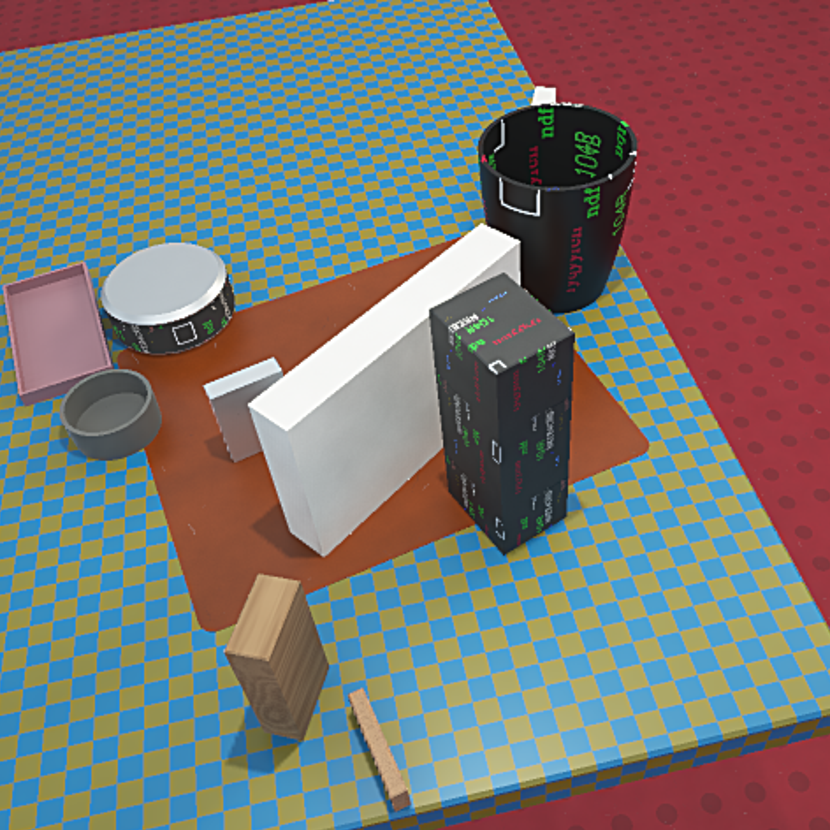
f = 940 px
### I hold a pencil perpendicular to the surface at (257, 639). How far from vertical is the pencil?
0 degrees

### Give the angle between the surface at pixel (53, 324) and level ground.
0 degrees

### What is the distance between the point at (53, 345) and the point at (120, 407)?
91 millimeters

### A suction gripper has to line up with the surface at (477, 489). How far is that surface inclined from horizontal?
90 degrees

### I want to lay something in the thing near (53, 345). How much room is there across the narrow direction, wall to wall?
56 millimeters

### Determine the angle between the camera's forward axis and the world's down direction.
43 degrees

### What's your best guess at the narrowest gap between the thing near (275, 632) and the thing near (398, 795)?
19 millimeters

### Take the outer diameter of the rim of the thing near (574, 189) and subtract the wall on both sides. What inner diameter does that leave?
92 millimeters

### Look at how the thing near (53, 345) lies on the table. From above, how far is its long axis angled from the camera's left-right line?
69 degrees

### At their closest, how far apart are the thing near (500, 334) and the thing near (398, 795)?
108 millimeters

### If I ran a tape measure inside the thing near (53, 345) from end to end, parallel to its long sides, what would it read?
118 millimeters

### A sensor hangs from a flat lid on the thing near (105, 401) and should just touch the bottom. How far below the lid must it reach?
19 millimeters

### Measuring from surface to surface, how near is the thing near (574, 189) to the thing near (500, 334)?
117 millimeters

